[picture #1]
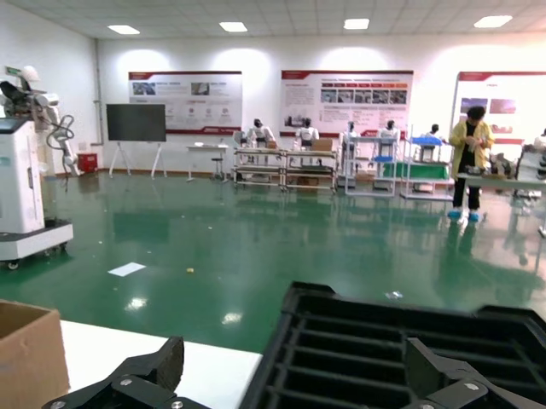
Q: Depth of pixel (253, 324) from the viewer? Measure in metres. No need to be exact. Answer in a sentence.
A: The camera is 2.1 metres from pixel (253, 324).
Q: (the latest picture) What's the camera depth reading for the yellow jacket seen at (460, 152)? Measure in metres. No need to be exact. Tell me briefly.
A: About 4.6 metres from the camera.
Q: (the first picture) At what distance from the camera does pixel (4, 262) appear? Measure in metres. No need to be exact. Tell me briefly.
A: 2.7 metres.
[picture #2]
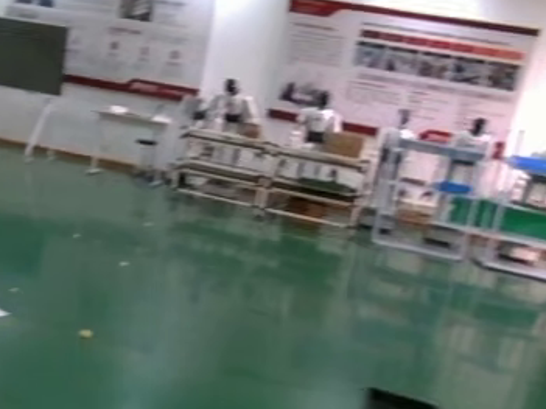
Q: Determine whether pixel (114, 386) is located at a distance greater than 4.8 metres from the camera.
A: nope
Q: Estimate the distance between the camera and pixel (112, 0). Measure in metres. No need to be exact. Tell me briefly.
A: Roughly 6.9 metres from the viewpoint.
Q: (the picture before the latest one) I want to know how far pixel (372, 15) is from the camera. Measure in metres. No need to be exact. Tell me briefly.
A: Approximately 5.7 metres.
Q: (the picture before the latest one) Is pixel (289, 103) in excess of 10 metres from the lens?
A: nope
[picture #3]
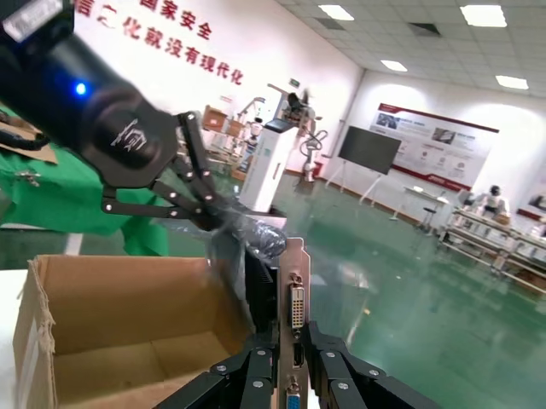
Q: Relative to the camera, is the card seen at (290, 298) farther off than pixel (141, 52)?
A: nope
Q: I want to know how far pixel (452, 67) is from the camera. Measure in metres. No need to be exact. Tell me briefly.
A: 6.0 metres, roughly.
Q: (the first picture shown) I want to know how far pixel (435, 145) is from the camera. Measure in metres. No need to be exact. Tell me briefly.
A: About 6.0 metres from the camera.
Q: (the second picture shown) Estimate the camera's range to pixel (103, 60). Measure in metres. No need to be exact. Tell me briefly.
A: Close to 6.9 metres.
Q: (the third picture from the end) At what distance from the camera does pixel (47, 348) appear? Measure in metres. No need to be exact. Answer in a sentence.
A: That's 0.4 metres.
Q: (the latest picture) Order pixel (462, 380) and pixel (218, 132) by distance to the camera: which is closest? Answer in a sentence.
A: Pixel (462, 380) is nearer the lens.
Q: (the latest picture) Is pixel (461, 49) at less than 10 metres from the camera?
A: yep
